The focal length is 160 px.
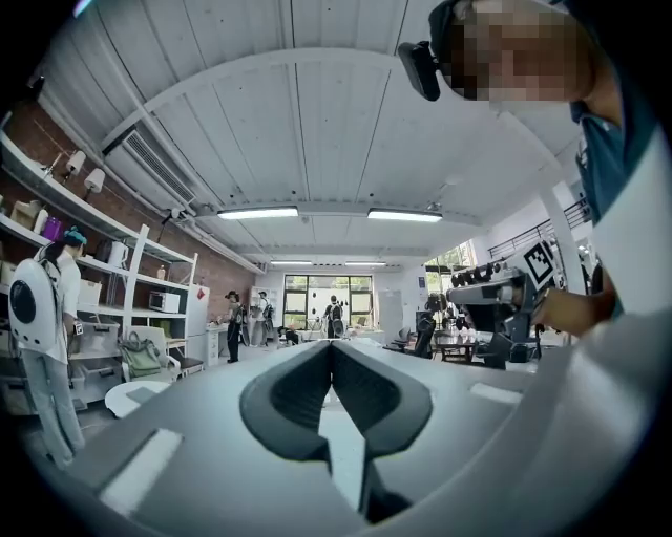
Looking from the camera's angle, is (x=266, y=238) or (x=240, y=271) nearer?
(x=266, y=238)

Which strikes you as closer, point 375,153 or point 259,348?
point 375,153

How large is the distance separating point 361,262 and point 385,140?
3643 millimetres

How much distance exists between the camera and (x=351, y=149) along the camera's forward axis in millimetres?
1576

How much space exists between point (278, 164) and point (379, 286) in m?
4.932

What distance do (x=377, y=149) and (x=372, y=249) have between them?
3217mm

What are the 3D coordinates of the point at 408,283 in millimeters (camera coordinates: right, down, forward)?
(2900, 669, 5701)

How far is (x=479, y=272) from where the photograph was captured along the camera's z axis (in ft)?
7.438

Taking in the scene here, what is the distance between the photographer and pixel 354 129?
1.327 m

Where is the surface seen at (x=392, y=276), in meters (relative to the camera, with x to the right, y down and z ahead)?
(2.215, 0.380, 5.728)

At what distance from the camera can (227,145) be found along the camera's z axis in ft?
4.453

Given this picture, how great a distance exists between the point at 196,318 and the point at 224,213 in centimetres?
185.8

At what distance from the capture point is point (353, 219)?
10.157ft

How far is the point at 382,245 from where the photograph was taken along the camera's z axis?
4409mm

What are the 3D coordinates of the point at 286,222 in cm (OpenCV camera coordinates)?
(-98.2, -91.2, 318.4)

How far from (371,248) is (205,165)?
4224mm

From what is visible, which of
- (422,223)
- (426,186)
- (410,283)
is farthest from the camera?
(410,283)

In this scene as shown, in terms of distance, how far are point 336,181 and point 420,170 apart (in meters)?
1.171

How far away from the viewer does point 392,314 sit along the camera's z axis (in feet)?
18.029

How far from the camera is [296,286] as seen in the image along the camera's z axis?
5.396m

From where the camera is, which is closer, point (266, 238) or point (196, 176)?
point (196, 176)

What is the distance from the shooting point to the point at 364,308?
531.6 centimetres

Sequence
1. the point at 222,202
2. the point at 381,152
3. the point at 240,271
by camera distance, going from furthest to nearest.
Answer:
1. the point at 240,271
2. the point at 222,202
3. the point at 381,152
